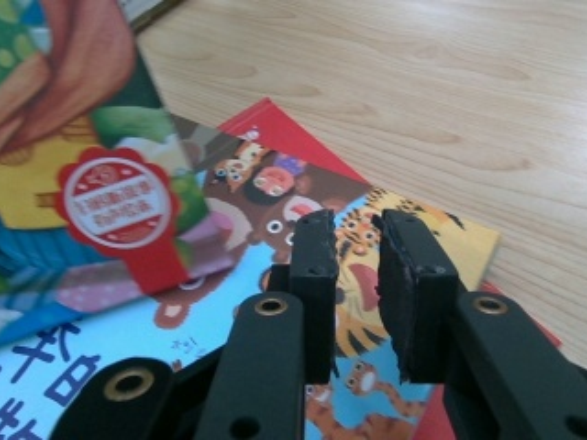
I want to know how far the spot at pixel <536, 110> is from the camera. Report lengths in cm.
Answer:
18.6
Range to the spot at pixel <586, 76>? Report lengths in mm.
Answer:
192
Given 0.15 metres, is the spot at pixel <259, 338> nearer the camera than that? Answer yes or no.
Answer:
yes
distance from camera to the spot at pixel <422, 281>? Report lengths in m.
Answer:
0.070
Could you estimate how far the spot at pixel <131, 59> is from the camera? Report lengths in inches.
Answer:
4.8
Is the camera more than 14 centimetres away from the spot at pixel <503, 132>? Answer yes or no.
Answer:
yes
